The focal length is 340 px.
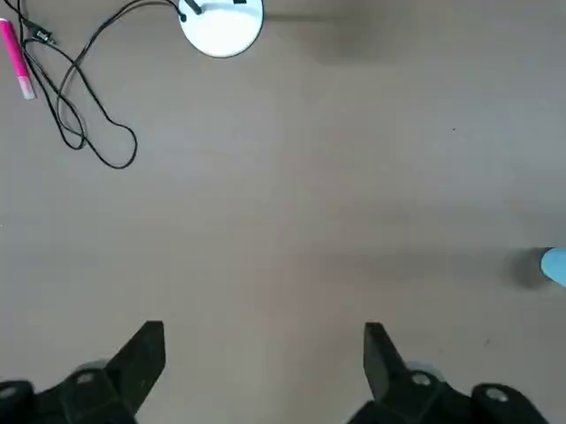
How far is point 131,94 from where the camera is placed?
596mm

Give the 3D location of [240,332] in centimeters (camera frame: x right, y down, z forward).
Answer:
(-8.2, 21.9, 64.7)

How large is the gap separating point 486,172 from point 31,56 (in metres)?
0.82

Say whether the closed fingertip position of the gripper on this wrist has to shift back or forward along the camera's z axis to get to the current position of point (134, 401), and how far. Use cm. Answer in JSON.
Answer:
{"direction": "back", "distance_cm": 4.0}

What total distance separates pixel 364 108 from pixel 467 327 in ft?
1.44

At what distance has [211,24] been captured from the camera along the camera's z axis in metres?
0.56

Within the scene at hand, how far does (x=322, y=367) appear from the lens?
0.65 metres

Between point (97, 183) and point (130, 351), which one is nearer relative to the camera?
point (130, 351)

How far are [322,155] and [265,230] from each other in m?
0.17

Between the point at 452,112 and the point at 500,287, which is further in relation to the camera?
the point at 500,287

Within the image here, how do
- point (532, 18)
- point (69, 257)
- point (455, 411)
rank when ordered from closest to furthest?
point (455, 411) < point (532, 18) < point (69, 257)

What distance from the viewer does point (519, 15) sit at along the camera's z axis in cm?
55.3

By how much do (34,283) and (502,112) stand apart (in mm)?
902

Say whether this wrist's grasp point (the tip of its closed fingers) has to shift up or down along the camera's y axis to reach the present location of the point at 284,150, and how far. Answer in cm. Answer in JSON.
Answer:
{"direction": "up", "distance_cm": 16.6}

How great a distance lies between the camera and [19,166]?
621 mm

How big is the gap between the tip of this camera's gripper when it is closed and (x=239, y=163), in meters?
0.48

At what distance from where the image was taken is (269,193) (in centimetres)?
61.0

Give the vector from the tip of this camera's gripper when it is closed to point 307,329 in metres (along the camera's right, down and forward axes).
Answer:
(0.051, 0.161, 0.485)

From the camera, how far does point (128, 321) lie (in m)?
0.65

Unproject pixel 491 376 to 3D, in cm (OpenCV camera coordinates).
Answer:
(38.8, 30.1, 63.8)

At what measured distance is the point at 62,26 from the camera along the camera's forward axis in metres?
0.59

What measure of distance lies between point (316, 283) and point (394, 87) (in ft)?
1.21

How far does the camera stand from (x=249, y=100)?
589 mm

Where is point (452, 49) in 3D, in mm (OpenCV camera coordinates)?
(279, -278, 565)

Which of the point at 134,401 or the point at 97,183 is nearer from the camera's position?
the point at 134,401

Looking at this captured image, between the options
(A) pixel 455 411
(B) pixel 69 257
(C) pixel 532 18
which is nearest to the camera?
(A) pixel 455 411

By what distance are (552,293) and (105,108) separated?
2.835 feet
